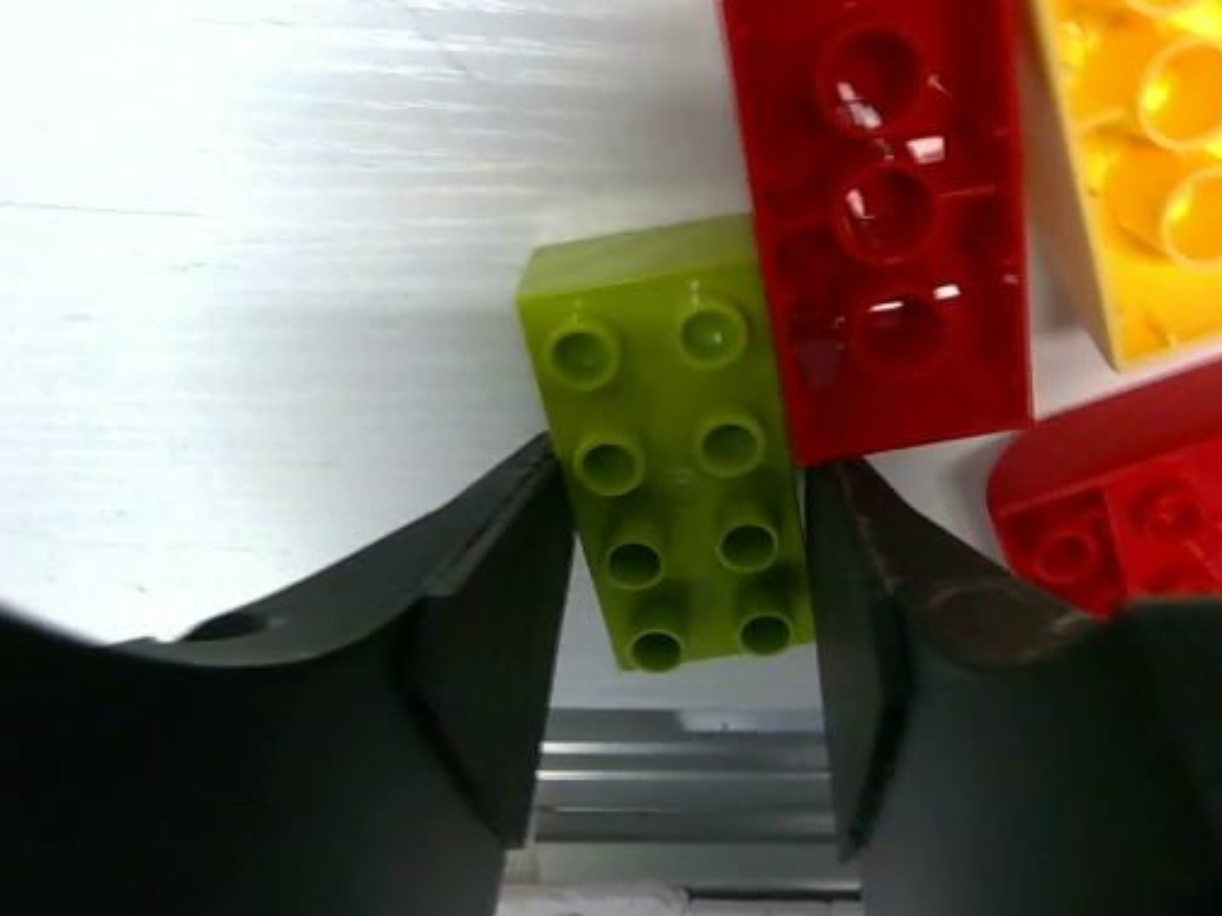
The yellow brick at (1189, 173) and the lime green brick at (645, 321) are 0.068 m apart.
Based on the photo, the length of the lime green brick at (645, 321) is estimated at 0.064 m.
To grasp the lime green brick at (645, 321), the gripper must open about 0.030 m.
